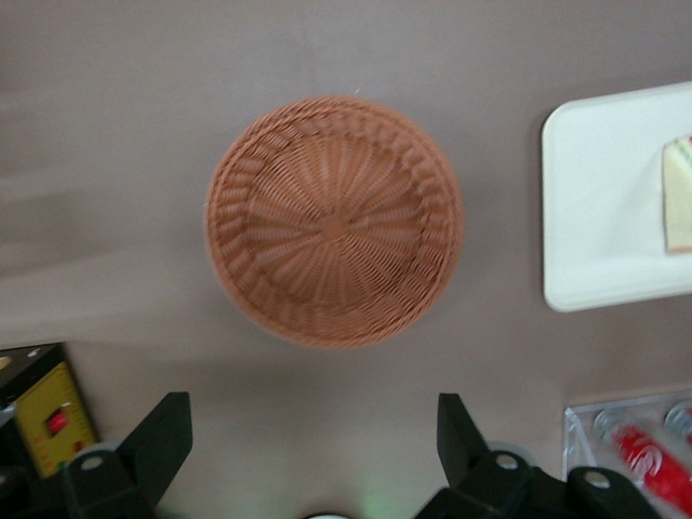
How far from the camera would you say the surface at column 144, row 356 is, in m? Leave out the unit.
0.582
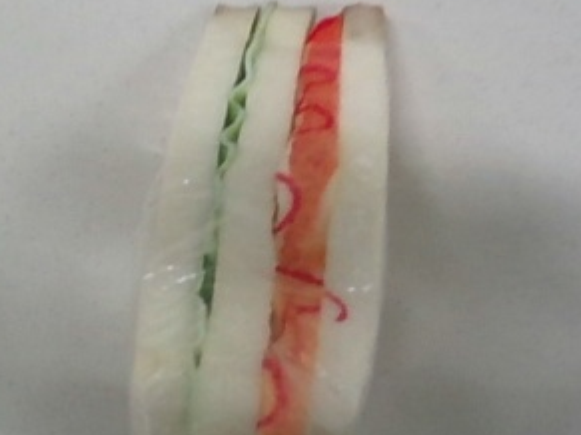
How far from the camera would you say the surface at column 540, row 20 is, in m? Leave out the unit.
0.208
